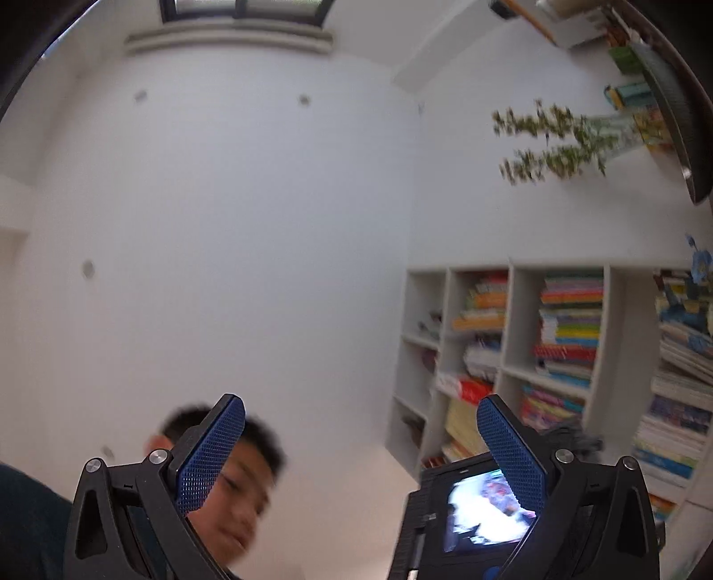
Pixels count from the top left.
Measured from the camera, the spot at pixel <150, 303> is 0.910 m away.
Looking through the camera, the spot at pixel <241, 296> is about 1.044 m away.
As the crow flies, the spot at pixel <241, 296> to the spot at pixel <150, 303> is 0.417 m.
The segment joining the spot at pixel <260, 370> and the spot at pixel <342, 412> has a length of 0.429 m.
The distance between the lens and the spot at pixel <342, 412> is 1.243 m.
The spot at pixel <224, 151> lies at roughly 0.947 m from the camera.
